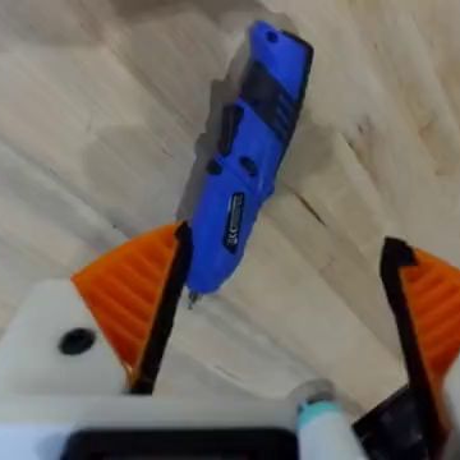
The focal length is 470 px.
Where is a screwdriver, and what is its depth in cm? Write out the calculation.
Pixel: (247, 176)
Opposite edges: (197, 295), (288, 32)
Size in pixels = sqrt((288 - 197)^2 + (295 - 32)^2) = 278 px
True size ≈ 19.9 cm
Depth = focal length * true size / size in pixels = 470 * 19.9 / 278 = 33.6 cm
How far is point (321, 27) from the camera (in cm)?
32.6
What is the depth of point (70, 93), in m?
0.29
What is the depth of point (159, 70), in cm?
30.3
